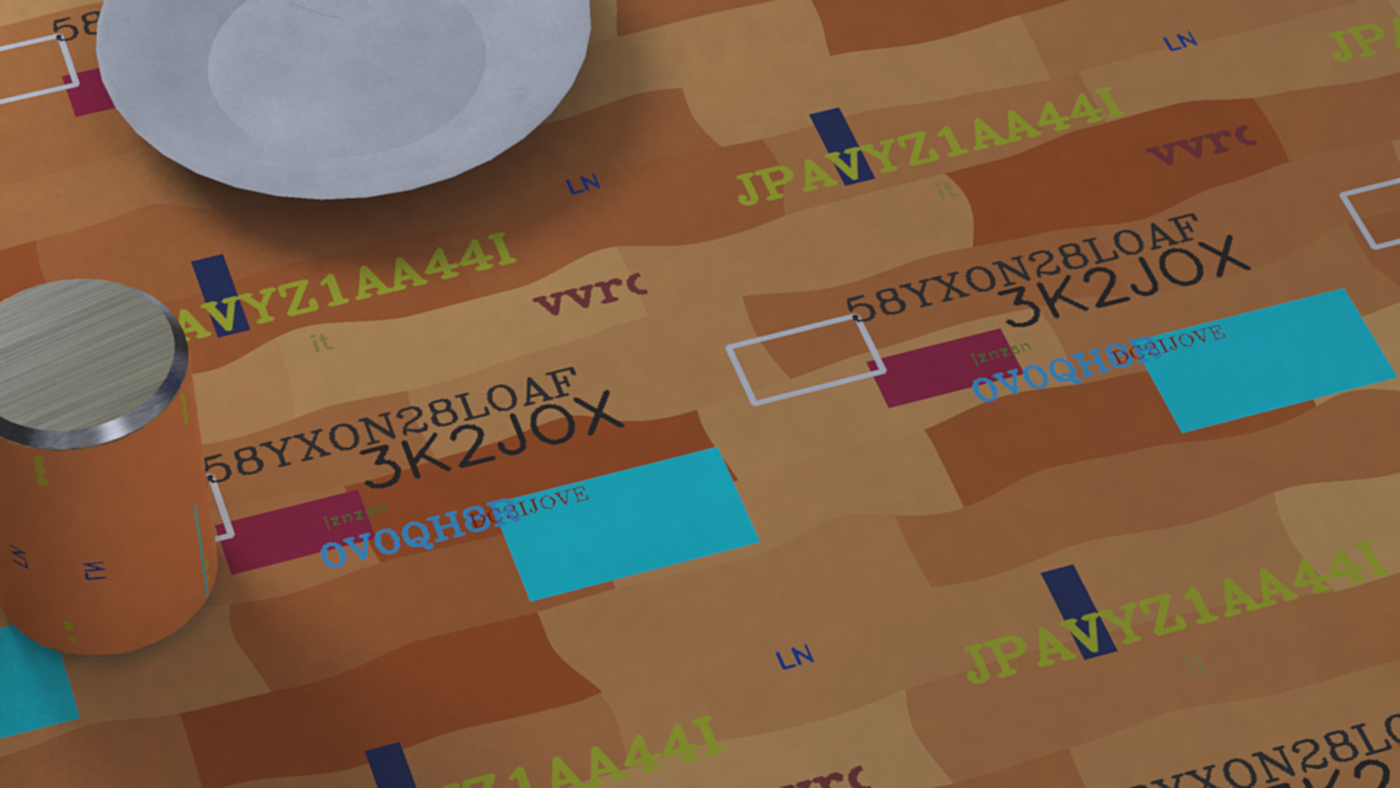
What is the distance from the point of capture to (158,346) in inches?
54.96

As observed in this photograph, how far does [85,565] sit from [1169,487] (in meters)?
0.367

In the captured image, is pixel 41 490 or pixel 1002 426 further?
pixel 1002 426

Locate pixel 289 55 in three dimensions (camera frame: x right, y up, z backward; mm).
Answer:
(-153, 126, -1643)

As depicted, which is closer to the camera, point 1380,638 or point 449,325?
point 1380,638

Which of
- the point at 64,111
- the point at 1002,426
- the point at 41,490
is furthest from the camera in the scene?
the point at 64,111

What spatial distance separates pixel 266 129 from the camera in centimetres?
161.6

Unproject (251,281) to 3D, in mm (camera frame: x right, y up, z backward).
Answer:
(-160, 40, -1569)

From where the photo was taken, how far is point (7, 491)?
1.396m

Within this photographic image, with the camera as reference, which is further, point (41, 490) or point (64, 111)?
point (64, 111)

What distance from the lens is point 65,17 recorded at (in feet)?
5.459

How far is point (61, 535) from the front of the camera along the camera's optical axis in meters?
1.403

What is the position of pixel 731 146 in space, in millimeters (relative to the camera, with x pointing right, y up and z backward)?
(12, 91, -1613)

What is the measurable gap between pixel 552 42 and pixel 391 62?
2.43 inches

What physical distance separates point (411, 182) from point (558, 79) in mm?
75

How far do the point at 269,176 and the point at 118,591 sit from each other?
0.214m

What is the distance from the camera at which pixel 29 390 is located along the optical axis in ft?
4.540

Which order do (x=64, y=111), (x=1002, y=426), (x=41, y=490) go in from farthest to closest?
(x=64, y=111)
(x=1002, y=426)
(x=41, y=490)

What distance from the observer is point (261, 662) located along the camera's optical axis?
4.757 ft

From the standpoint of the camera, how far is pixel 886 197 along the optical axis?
5.230 ft

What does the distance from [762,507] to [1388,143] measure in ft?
0.949

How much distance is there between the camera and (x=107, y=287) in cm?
141.4

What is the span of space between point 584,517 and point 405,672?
0.290ft
